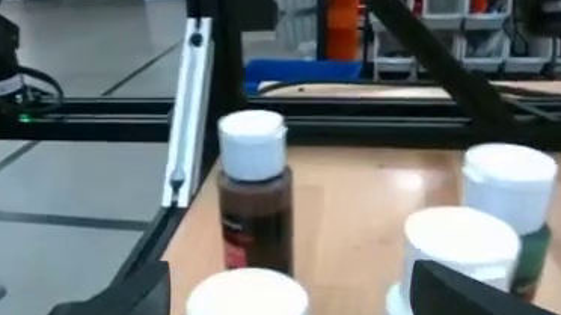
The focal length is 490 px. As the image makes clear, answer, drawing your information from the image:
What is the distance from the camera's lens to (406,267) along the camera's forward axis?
12.9cm

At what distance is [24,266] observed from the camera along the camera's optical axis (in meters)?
1.569

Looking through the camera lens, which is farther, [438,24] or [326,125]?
[438,24]

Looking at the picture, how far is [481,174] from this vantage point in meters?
0.162

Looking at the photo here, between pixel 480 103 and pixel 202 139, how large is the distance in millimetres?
212

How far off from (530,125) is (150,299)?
1.226 ft

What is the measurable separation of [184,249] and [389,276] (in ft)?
0.390

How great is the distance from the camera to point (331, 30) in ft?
7.913

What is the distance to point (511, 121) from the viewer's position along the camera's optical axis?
0.390m

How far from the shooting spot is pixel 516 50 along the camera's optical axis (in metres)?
1.890

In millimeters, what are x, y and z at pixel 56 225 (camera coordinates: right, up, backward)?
(-861, -259, -1806)

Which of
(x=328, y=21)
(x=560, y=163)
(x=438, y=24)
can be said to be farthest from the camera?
(x=328, y=21)

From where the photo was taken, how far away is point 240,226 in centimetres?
20.9

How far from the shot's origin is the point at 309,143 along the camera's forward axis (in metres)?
0.416

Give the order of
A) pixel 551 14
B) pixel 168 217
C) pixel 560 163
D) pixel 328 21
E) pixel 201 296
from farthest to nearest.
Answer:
1. pixel 328 21
2. pixel 560 163
3. pixel 168 217
4. pixel 551 14
5. pixel 201 296

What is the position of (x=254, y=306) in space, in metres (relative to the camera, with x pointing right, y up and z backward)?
(-0.006, -0.032, -0.103)

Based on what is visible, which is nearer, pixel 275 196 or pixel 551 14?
pixel 275 196

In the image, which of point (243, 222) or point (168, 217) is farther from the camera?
point (168, 217)

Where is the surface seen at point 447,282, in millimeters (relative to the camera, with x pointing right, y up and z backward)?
(31, -23, -92)

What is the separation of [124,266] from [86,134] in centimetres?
21.9

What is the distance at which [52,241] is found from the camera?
1.703 metres

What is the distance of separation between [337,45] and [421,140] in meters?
2.105

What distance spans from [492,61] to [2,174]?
86.66 inches
